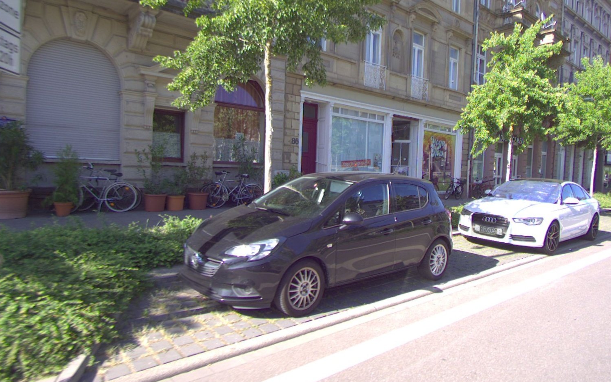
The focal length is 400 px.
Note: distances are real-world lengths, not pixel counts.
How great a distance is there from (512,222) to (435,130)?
12.1 meters

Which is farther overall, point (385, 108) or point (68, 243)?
point (385, 108)

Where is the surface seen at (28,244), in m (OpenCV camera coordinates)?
(-3.19, 0.59, 4.68)

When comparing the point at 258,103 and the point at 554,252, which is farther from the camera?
the point at 258,103

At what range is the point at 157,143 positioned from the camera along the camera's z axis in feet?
34.7

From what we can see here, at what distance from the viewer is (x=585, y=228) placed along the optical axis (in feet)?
30.6

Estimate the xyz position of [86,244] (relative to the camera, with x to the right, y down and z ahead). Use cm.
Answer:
(-290, 69, 537)

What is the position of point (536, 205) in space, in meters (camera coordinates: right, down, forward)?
(4.67, 0.29, 8.14)

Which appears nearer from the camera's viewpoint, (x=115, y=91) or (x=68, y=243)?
(x=68, y=243)

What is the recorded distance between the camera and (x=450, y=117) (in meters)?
19.5

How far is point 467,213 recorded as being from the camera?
28.9 feet

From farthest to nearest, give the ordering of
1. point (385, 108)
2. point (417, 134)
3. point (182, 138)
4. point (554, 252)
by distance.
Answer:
point (417, 134)
point (385, 108)
point (182, 138)
point (554, 252)

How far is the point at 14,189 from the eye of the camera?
8.53 meters

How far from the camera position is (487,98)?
13.0 meters

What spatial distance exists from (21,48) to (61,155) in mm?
6917

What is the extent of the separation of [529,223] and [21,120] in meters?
10.8

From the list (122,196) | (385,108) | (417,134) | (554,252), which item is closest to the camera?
(554,252)

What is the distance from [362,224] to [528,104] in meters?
10.5

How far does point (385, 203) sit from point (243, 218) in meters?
1.92

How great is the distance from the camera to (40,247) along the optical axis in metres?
4.72

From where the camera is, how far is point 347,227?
4.63 m

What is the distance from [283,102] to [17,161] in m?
7.41

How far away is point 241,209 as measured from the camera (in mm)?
4895
